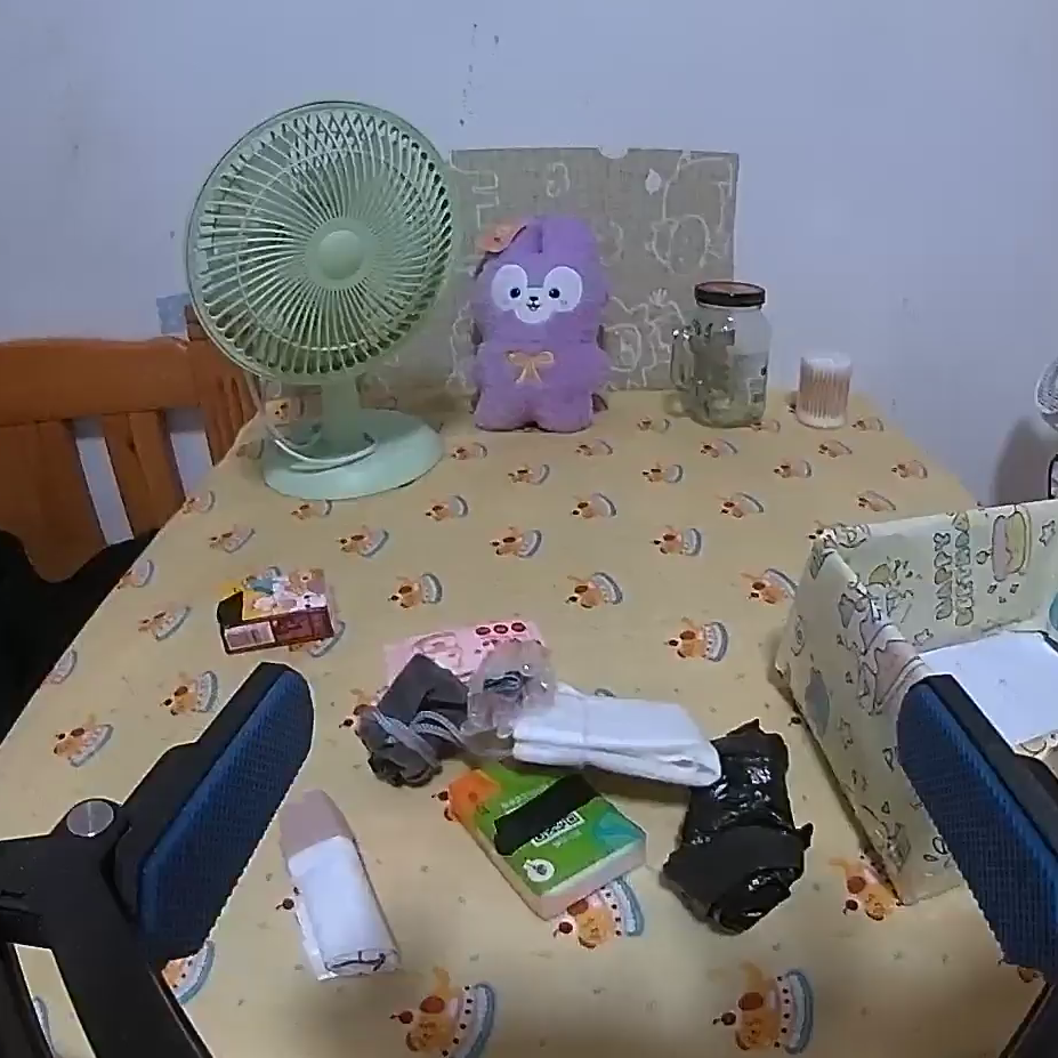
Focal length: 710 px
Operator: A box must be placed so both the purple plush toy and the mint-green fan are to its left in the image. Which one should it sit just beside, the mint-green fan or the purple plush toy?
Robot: the purple plush toy
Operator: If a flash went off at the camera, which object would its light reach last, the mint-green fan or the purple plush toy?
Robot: the purple plush toy
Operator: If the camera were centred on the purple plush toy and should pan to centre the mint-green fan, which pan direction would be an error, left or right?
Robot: right
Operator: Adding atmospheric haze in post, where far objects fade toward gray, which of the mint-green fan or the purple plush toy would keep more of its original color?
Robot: the mint-green fan
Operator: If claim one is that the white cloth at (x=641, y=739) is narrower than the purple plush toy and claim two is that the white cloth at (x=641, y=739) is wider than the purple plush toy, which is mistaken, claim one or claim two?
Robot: claim two
